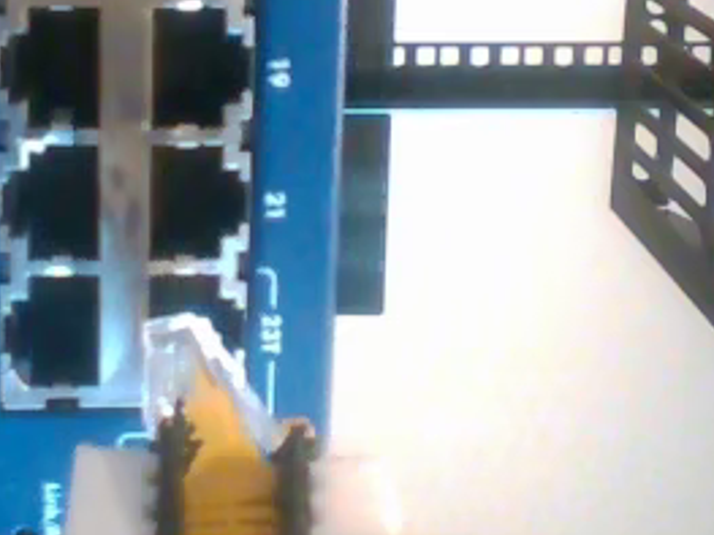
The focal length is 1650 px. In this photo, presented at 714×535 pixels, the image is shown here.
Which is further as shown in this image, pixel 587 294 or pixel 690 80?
pixel 587 294

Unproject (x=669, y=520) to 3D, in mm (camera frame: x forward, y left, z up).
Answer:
(3181, -576, -464)

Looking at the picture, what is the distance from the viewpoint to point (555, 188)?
2899mm

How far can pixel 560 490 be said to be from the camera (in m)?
3.13

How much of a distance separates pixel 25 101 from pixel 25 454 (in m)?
0.04

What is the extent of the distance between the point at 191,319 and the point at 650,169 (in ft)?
1.43

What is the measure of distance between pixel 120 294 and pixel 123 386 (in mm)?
10

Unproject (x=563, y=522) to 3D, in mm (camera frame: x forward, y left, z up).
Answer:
(3165, -380, -470)

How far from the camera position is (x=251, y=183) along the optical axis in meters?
0.17

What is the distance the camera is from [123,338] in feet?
0.55

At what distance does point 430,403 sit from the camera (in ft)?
9.96

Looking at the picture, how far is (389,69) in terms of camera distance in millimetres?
900

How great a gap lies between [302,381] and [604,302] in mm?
2849

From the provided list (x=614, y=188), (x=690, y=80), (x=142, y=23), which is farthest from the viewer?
(x=614, y=188)

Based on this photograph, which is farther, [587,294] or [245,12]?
[587,294]

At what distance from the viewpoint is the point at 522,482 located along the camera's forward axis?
3.12 metres

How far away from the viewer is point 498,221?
114.74 inches
